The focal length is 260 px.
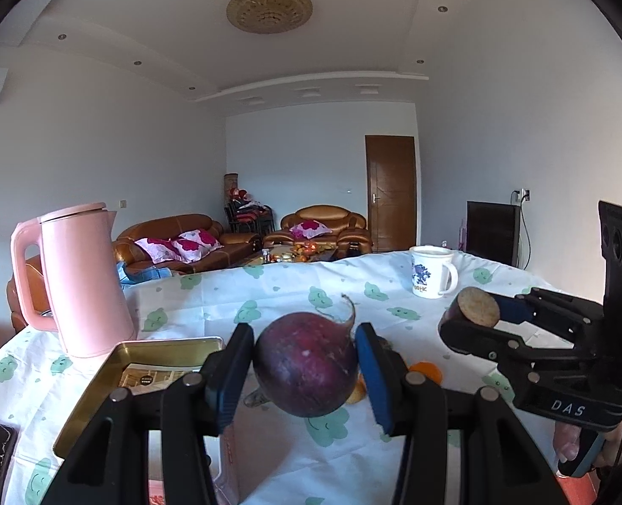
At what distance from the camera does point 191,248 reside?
2617 millimetres

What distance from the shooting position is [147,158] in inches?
104.79

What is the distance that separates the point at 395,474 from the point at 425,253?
1.388ft

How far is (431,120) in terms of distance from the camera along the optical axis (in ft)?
10.428

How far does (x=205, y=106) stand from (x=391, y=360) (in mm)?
4884

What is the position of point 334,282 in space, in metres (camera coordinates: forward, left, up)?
(0.541, -0.050, -0.064)

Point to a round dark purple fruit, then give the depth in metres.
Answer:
(305, 365), 0.093 metres

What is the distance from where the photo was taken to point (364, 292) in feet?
1.772

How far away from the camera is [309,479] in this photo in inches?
5.55

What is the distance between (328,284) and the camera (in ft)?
1.765

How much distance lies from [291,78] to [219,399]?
419.2cm

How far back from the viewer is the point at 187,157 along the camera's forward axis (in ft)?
11.345

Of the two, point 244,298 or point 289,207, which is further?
point 289,207

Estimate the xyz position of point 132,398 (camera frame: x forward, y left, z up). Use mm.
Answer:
(60, 59, -48)

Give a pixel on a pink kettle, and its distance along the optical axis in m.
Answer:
(83,282), 0.250 m

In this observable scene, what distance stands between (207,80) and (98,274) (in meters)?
3.908

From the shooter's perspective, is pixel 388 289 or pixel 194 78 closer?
pixel 388 289

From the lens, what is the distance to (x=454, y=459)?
12.7 centimetres

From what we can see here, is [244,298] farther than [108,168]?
No
